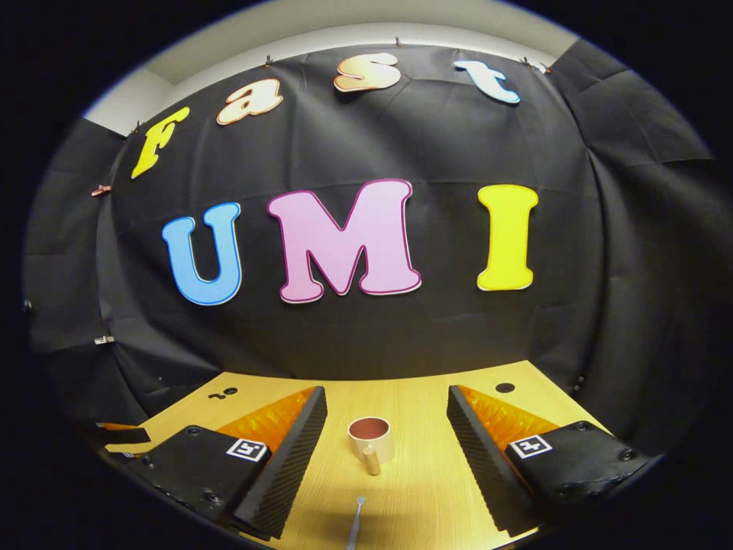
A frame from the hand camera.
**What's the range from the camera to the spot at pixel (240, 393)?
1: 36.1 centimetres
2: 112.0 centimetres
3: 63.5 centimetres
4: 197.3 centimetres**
3

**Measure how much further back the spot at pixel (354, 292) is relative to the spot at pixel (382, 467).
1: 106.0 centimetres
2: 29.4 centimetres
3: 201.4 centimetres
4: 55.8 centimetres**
2

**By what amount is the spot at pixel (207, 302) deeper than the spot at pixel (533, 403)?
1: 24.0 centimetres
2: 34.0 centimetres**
1

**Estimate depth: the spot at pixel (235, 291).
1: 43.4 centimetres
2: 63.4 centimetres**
2

